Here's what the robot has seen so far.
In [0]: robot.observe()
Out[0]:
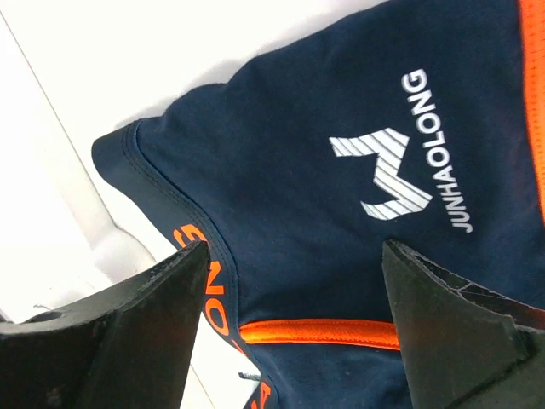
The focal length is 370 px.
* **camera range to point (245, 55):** 5 inches
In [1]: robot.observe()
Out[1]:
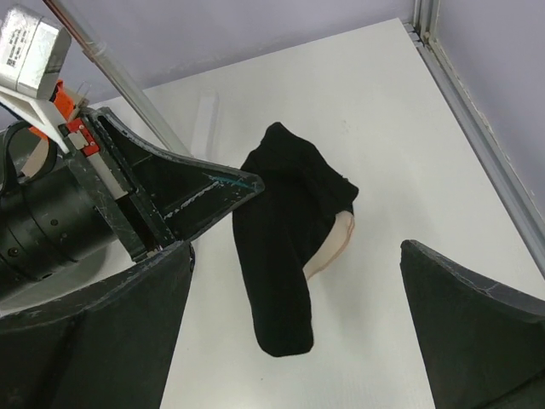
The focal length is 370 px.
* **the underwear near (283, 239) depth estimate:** 11 inches
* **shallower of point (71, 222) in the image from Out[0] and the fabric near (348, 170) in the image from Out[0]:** the fabric near (348, 170) in the image from Out[0]
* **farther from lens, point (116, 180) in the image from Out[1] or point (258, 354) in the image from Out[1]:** point (258, 354) in the image from Out[1]
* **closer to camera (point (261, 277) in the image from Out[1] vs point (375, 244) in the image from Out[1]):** point (261, 277) in the image from Out[1]
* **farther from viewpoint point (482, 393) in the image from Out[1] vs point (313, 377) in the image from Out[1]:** point (313, 377) in the image from Out[1]
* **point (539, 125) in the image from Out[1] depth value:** 18 inches
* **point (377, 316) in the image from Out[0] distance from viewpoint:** 6 inches
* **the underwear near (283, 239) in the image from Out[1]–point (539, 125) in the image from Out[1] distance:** 16 inches
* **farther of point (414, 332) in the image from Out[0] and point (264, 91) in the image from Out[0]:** point (264, 91) in the image from Out[0]
